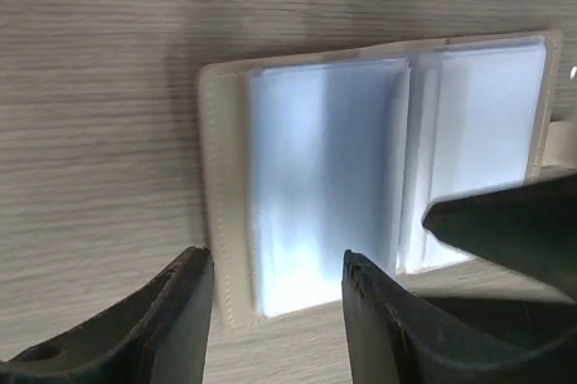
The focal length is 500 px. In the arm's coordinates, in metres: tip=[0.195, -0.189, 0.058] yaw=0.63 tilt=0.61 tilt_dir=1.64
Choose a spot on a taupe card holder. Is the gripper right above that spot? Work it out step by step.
Taupe card holder: pixel (331, 149)
Going straight down, the gripper lands at: (235, 210)
Gap right in the image ≈ 0.034 m
Gap up in the image ≈ 0.023 m
Image right, in the arm's axes = (cos(yaw), sin(yaw)) = (cos(0.63), sin(0.63)) = (0.808, 0.589)
Image up, in the arm's axes = (-sin(yaw), cos(yaw)) = (-0.589, 0.808)
Move = gap right · image right + gap up · image up = 0.034 · (0.808, 0.589) + 0.023 · (-0.589, 0.808) = (0.014, 0.039) m
Target = tip + move = (0.195, -0.189) + (0.014, 0.039) = (0.209, -0.150) m
Distance to move = √(0.014² + 0.039²) = 0.041 m
Lined up (within 0.02 m)? 0.041 ≥ 0.02, so no
